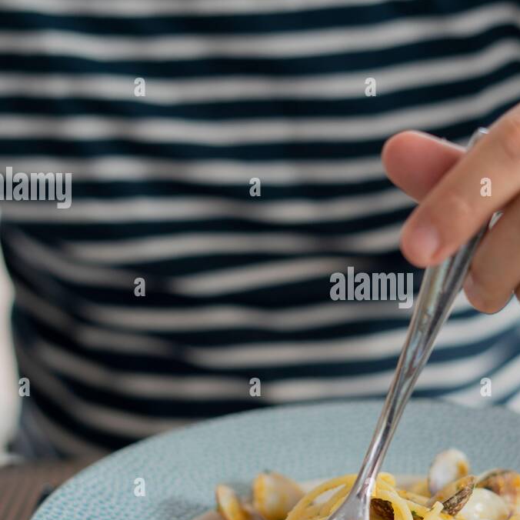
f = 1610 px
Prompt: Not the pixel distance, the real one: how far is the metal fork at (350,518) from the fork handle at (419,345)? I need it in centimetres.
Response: 7.0

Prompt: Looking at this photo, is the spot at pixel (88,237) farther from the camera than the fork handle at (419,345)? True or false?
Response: true

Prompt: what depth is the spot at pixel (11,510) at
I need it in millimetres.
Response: 706

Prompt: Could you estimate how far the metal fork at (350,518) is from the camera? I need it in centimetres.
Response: 59.4

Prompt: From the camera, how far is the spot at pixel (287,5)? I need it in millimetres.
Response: 855

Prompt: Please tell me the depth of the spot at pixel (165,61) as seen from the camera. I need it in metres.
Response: 0.864

